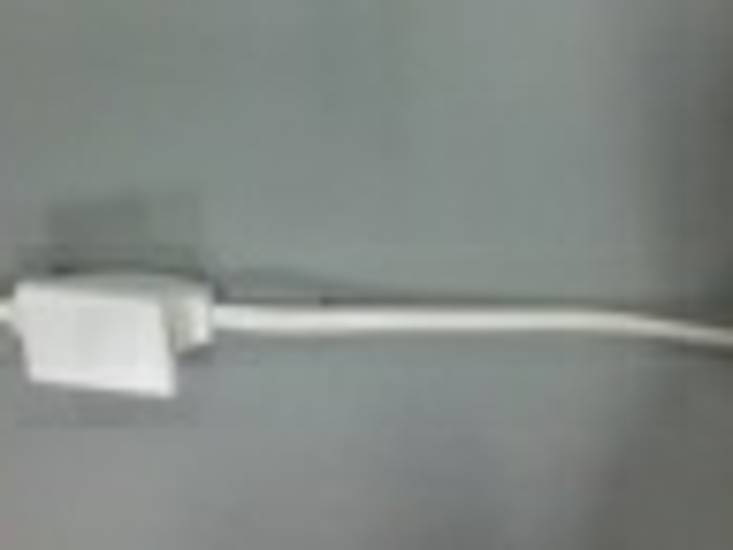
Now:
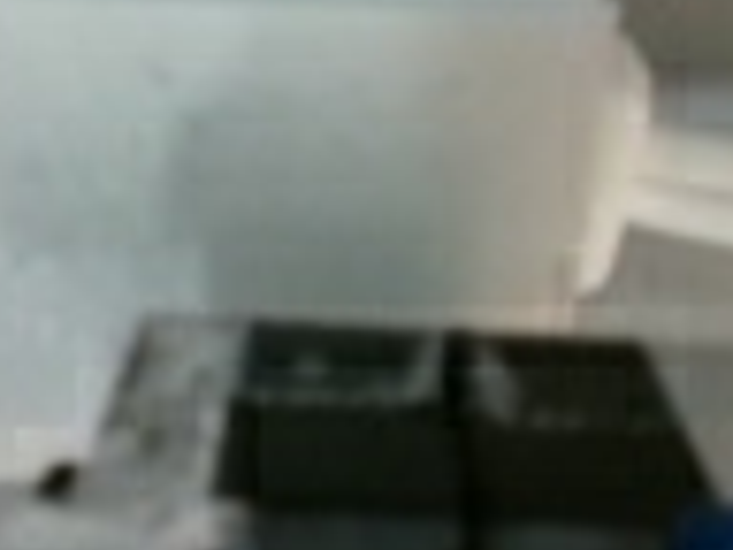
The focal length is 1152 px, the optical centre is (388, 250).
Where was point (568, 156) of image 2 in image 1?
[179, 311]
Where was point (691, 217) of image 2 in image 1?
[221, 323]
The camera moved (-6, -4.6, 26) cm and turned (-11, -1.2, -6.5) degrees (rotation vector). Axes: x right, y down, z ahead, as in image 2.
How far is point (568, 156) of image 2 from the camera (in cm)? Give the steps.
In image 1: (179, 311)
Lens distortion: small
Without the rotation = (179, 311) rotated by (11, 1.2, 6.5) degrees = (209, 66)
Disparity in x = 209 - 568 = -359 px
Pixels from centre = 209 - 388 = -179 px
Depth = (focal length * move right - pixels from centre * move ahead) / disparity = (1152 * (-6) - (-179) * 26) / (-359) = (-6912 - (-4654)) / (-359) = -2258 / (-359) = 6.3 cm
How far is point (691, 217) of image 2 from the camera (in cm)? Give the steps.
In image 1: (221, 323)
Lens distortion: small
Without the rotation = (221, 323) rotated by (11, 1.2, 6.5) degrees = (250, 83)
Disparity in x = 250 - 691 = -441 px
Pixels from centre = 250 - 388 = -138 px
Depth = (focal length * move right - pixels from centre * move ahead) / disparity = (1152 * (-6) - (-138) * 26) / (-441) = (-6912 - (-3588)) / (-441) = -3324 / (-441) = 7.5 cm
